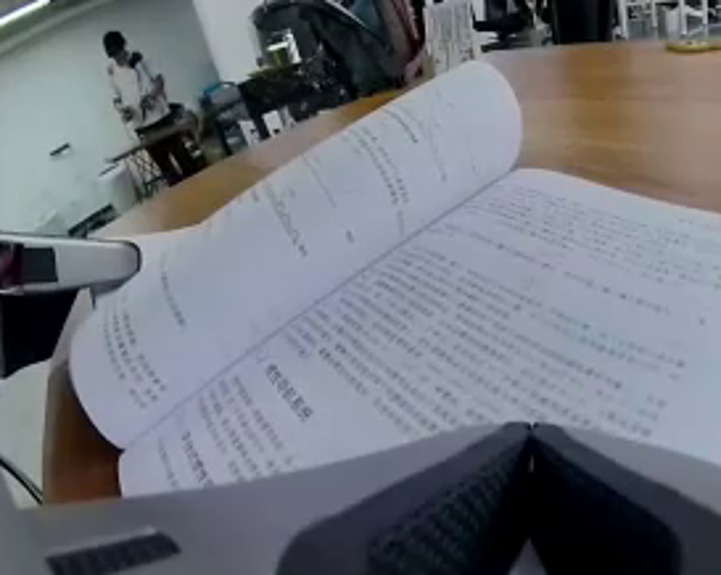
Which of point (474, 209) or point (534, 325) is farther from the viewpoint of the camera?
point (474, 209)

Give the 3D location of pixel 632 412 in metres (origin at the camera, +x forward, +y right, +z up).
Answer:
(0.100, 0.078, -0.042)

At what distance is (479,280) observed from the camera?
177mm

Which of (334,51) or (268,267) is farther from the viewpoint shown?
(334,51)

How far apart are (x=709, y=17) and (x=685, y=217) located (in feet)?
17.122

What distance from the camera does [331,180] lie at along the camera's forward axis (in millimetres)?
214

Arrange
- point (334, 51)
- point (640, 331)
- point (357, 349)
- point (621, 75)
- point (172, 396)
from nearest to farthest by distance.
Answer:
point (640, 331)
point (357, 349)
point (172, 396)
point (621, 75)
point (334, 51)

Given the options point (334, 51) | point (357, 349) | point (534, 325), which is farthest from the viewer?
point (334, 51)

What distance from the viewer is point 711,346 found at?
9.9cm

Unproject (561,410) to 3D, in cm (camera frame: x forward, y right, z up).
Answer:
(11.3, 6.0, -4.1)

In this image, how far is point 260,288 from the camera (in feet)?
0.689

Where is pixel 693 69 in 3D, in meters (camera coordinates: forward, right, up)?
(0.326, 0.393, 0.275)

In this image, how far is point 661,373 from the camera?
0.103 m

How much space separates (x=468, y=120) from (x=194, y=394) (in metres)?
0.208

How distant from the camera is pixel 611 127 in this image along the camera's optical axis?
10.37 inches

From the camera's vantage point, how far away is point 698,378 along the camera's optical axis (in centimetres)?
9.4

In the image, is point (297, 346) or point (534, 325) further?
point (297, 346)

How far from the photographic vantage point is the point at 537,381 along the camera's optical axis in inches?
4.90

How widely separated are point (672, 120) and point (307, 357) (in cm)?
32.4

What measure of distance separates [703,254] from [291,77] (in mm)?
1719

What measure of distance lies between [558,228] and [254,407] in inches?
6.41

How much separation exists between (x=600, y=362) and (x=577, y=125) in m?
0.268

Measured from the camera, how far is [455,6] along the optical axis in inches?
21.22
